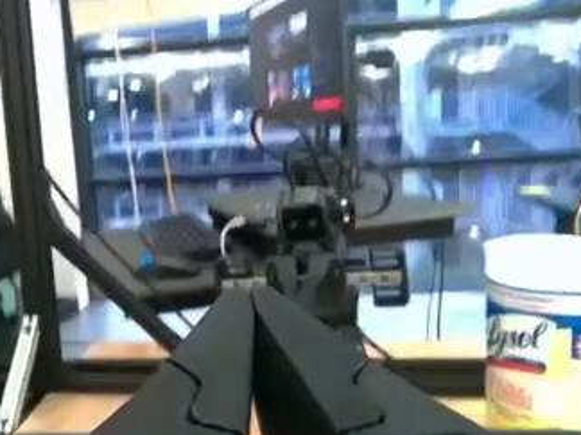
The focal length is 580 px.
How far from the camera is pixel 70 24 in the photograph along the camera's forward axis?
11.585 ft

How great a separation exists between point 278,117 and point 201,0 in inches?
92.28

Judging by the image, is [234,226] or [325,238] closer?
[325,238]

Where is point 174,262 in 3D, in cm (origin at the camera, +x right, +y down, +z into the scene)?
(-23.7, 9.1, 116.2)

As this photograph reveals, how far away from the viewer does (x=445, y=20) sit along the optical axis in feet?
11.681

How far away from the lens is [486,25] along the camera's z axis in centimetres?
356.2

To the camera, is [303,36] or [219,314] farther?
[303,36]

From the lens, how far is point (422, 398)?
0.067 metres

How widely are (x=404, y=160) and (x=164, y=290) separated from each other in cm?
279.1

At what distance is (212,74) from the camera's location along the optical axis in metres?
3.574

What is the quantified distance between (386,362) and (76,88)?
330.6cm

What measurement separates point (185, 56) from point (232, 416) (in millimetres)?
3705

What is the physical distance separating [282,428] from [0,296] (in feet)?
6.109

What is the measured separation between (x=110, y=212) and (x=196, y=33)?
4.173 ft

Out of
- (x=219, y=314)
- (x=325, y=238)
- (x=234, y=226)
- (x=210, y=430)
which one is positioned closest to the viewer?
(x=210, y=430)

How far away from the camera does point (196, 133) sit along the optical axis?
3623mm

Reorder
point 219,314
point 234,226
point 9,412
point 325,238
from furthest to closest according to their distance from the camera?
point 234,226, point 9,412, point 325,238, point 219,314

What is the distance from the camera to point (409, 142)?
365.1 centimetres

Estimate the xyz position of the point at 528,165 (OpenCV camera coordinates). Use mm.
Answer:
(1377, -309, 3659)

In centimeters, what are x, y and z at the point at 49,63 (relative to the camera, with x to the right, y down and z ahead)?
(-150.2, -96.5, 342.4)

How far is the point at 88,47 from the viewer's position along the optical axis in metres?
3.554

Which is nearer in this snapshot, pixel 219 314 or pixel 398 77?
pixel 219 314

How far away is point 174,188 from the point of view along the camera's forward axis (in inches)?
144.66
